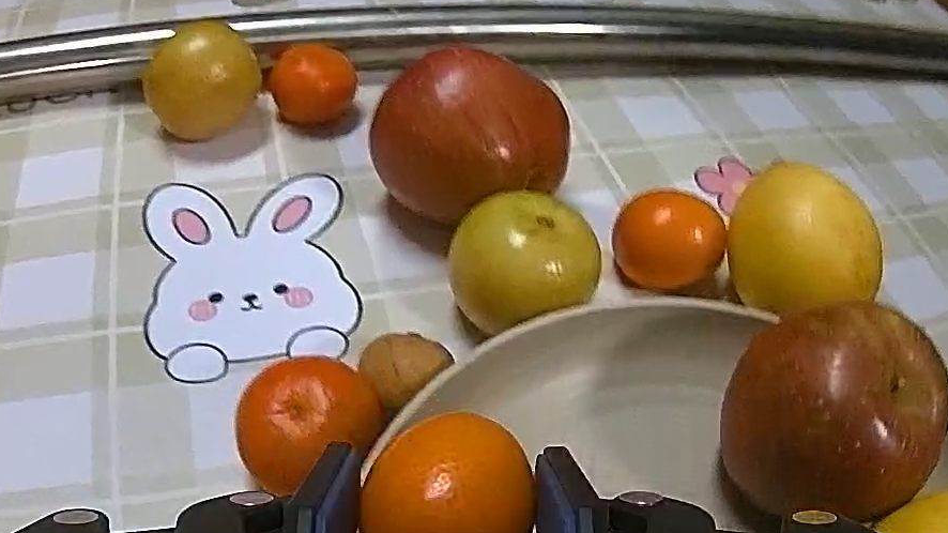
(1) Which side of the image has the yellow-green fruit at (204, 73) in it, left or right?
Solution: left
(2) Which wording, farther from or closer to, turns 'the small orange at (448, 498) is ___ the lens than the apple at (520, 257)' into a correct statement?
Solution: closer to
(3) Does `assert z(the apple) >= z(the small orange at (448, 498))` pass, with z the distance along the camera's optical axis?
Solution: yes
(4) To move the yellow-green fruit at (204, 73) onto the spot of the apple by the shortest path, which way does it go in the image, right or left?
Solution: right
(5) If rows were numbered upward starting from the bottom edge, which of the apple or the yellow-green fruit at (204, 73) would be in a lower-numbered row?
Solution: the apple
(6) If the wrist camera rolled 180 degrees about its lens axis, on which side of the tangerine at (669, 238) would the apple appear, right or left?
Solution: right
